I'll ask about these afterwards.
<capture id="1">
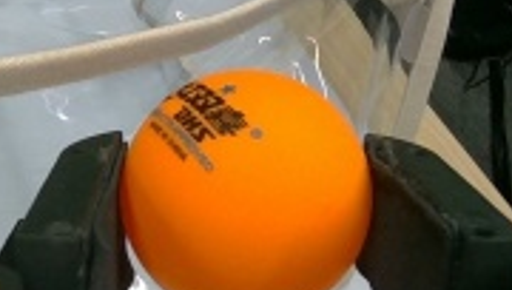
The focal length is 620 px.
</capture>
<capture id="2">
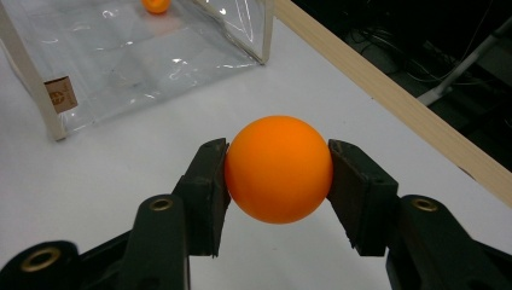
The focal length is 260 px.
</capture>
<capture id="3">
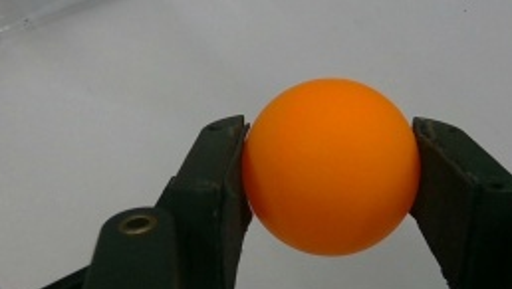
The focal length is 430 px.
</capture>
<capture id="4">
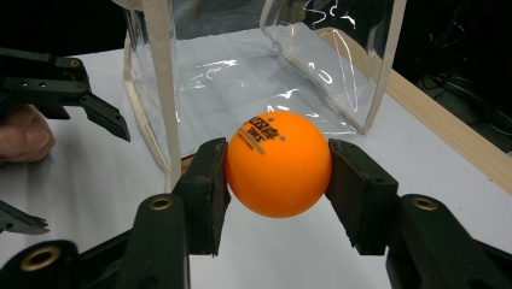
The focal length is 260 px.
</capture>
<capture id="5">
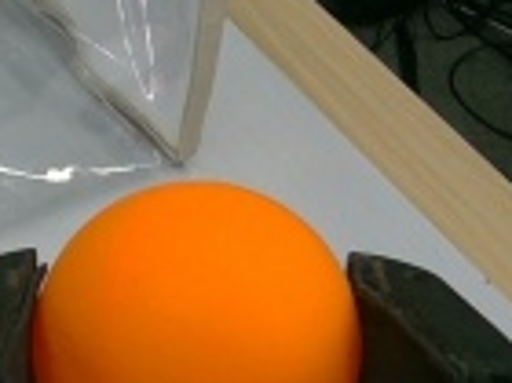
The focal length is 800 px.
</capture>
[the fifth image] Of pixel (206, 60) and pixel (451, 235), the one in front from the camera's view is pixel (206, 60).
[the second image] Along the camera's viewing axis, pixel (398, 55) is 63 inches out.
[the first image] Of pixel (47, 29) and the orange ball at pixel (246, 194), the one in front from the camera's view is the orange ball at pixel (246, 194).
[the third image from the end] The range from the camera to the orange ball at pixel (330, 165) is 3 inches.
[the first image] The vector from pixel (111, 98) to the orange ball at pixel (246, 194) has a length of 13 inches.
